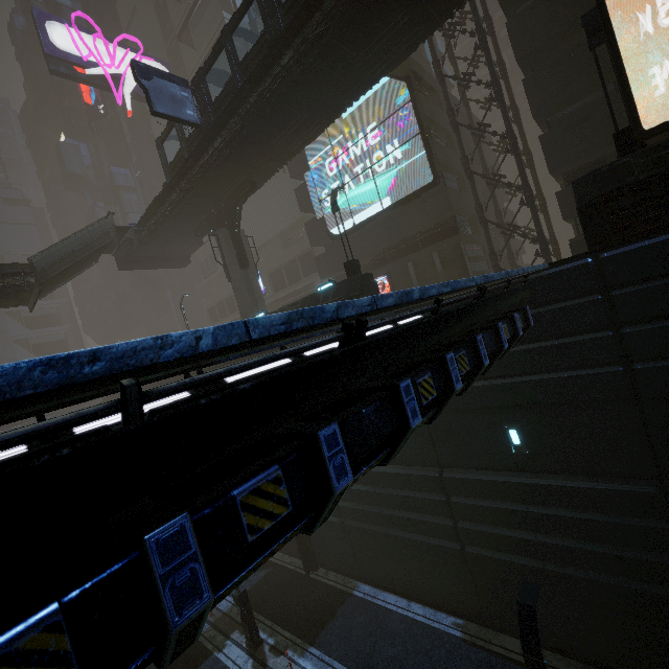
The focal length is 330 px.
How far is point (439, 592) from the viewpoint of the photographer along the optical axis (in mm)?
13531

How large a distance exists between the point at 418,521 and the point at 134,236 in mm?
26759

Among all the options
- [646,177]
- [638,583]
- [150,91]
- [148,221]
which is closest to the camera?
[646,177]

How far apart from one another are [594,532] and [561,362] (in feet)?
16.2

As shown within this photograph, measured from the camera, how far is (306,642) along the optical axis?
13875 mm

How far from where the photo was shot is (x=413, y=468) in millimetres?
13219

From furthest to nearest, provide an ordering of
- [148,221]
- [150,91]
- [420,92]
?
1. [148,221]
2. [420,92]
3. [150,91]

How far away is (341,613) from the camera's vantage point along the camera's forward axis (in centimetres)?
1481

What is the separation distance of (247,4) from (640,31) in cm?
1693

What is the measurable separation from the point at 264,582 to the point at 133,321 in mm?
57302

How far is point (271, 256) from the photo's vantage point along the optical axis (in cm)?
3847

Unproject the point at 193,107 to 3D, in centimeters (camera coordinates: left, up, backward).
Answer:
(739, 1196, -1759)

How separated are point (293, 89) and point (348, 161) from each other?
943 cm

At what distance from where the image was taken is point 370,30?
13438mm

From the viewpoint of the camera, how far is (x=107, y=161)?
6300 cm

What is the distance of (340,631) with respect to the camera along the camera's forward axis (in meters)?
13.9

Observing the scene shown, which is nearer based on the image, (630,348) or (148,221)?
(630,348)

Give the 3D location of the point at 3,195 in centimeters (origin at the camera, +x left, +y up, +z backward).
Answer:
(7344, 3074, -7425)

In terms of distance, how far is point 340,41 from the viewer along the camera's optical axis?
531 inches

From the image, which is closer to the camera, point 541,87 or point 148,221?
point 541,87

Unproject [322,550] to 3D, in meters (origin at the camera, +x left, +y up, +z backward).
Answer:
(0.65, -11.63, -18.02)

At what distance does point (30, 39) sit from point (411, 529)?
11334 cm

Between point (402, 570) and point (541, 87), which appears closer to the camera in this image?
point (402, 570)
